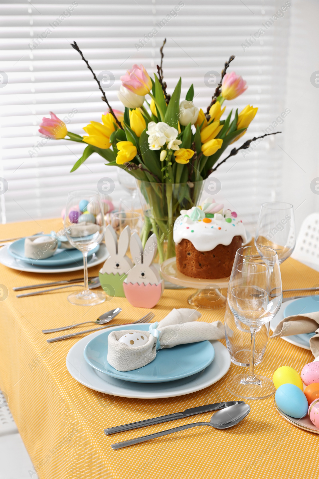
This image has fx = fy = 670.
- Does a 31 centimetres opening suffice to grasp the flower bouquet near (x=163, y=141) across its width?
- no
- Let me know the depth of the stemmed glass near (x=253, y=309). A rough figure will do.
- 102 centimetres
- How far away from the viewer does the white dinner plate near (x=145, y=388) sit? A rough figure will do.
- 103 centimetres
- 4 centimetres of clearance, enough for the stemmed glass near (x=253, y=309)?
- no
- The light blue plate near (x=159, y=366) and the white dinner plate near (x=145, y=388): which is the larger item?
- the white dinner plate
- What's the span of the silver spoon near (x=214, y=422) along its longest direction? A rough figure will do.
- 21 centimetres
